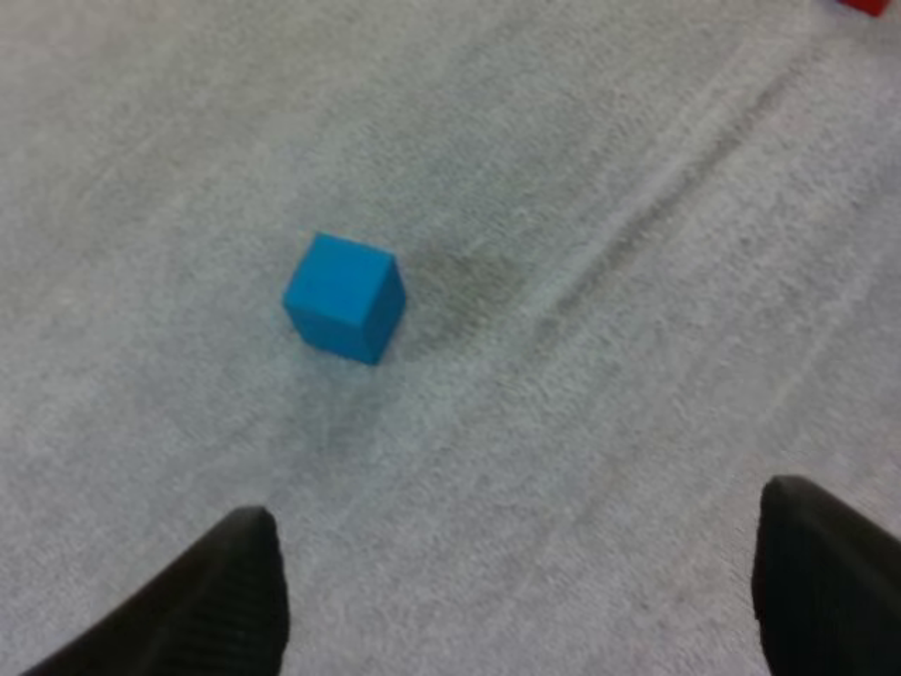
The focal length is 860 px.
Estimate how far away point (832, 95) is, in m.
0.396
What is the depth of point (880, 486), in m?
0.320
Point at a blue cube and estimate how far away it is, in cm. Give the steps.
Position in the image: (345, 299)
Opposite edges: (293, 278), (400, 317)
Apparent size = sqrt((400 - 293)**2 + (317 - 278)**2) = 114 px
Real size ~ 4.9 cm
Distance = focal length * real size / apparent size = 860 * 4.9 / 114 = 37.0 cm
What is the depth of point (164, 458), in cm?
35.2
